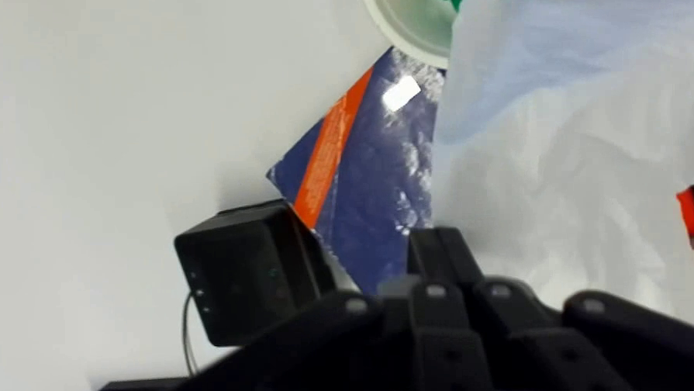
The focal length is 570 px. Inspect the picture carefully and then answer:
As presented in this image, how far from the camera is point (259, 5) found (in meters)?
0.508

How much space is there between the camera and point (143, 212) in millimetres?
648

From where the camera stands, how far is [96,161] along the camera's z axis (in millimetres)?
659

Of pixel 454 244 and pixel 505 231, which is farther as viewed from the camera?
pixel 505 231

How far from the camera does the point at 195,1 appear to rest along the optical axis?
536 mm

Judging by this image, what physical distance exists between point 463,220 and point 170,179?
490 millimetres

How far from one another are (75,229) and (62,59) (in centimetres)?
21.2

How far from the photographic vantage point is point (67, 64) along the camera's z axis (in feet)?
2.080

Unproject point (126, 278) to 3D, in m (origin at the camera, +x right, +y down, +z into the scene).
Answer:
(-0.274, 0.104, 0.696)

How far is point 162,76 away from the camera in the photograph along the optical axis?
0.579 meters

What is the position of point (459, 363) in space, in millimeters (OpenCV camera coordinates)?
(19, 28, 95)

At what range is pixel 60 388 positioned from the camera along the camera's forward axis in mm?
838

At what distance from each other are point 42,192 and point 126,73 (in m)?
0.237

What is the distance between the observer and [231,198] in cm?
58.5

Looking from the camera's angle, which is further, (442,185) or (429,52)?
(429,52)

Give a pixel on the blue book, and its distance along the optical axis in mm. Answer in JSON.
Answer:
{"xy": [380, 163], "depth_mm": 445}

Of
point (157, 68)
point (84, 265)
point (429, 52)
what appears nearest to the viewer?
point (429, 52)

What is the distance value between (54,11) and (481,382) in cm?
67.3

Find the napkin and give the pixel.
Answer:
(573, 148)
